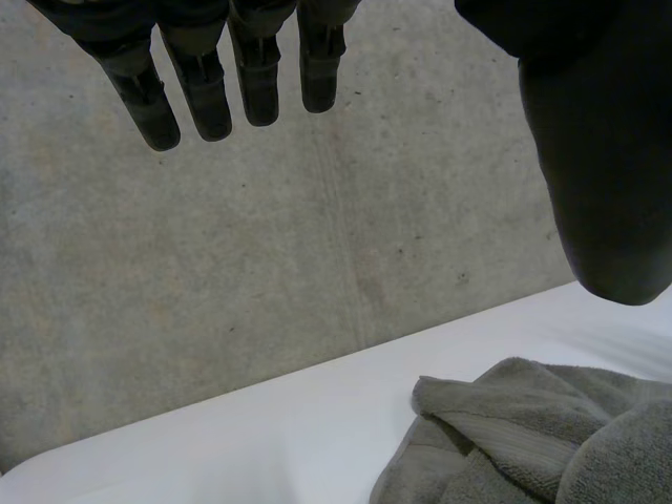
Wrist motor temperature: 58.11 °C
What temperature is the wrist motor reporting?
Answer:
The wrist motor is reporting 58.11 °C.
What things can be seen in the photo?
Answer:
Black robot fingers, a grey towel, a white table, a concrete floor
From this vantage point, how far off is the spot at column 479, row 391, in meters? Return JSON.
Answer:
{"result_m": 0.433}
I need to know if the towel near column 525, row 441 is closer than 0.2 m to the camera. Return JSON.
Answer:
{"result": false}
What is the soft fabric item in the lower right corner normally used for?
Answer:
Drying things
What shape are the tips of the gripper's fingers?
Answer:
Rounded
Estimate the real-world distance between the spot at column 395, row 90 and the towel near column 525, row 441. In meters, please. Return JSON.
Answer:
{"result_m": 0.554}
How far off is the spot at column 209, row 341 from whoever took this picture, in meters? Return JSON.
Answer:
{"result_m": 0.654}
